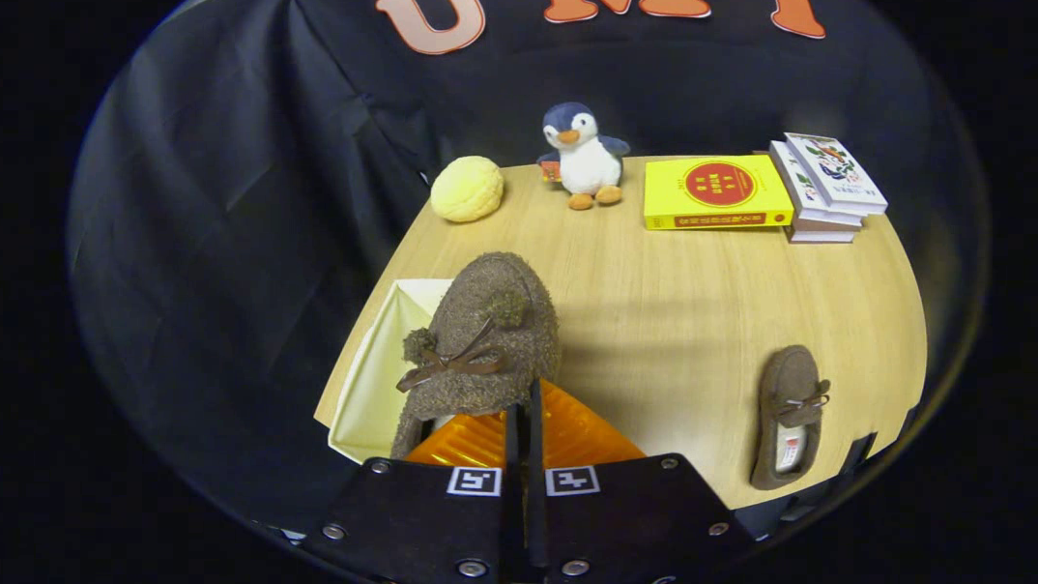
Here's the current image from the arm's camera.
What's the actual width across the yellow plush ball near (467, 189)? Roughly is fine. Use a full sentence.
The yellow plush ball near (467, 189) is roughly 16 centimeters across.
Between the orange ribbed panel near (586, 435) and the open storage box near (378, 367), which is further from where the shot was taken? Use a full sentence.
Seen from the camera, of the open storage box near (378, 367) and the orange ribbed panel near (586, 435) the further one is the open storage box.
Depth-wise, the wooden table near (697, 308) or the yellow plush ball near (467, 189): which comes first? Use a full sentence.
Of the wooden table near (697, 308) and the yellow plush ball near (467, 189), the camera is closer to the wooden table.
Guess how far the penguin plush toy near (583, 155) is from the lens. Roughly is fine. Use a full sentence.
In camera coordinates, the penguin plush toy near (583, 155) has a depth of 57 centimeters.
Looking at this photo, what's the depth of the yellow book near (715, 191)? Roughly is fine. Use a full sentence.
The camera is separated from the yellow book near (715, 191) by 48 centimeters.
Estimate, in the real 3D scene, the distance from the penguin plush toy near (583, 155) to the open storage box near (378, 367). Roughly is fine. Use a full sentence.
The straight-line distance between the penguin plush toy near (583, 155) and the open storage box near (378, 367) is 53 centimeters.
